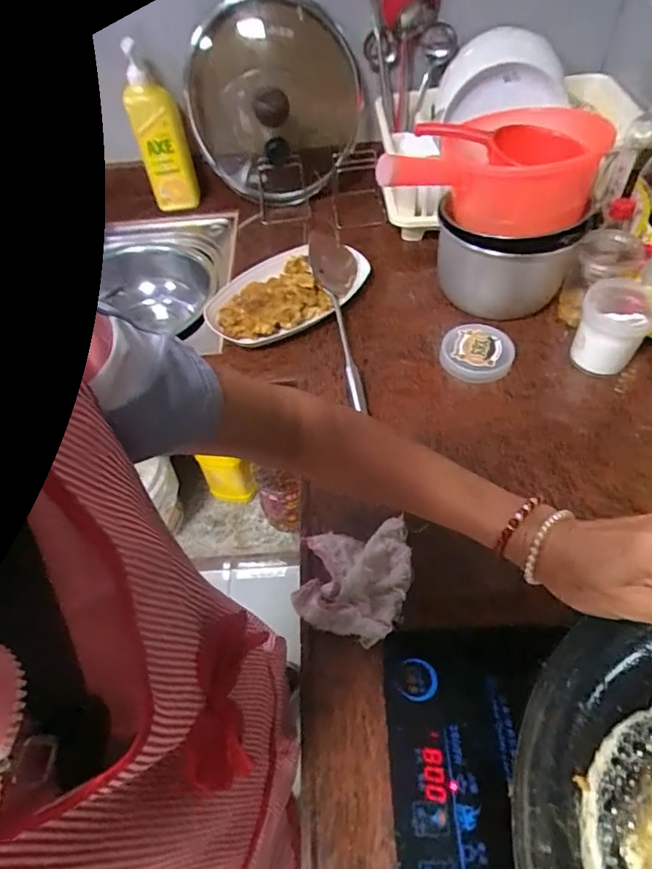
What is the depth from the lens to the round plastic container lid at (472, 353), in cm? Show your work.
Edges: (439, 353), (515, 353)
Physical size across the view ≈ 11.4 cm
Apparent size = 515 − 439 = 76 px
Focal length ≈ 510 px
Depth = focal length × physical size ÷ apparent size = 510 × 11.4 ÷ 76 = 76.5 cm
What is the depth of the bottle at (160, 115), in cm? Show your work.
Edges: (127, 36), (185, 211)
Physical size across the view ≈ 33.9 cm
Apparent size = √((185 − 127)² + (211 − 36)²) = 184 px
Depth = focal length × physical size ÷ apparent size = 510 × 33.9 ÷ 184 = 94.0 cm
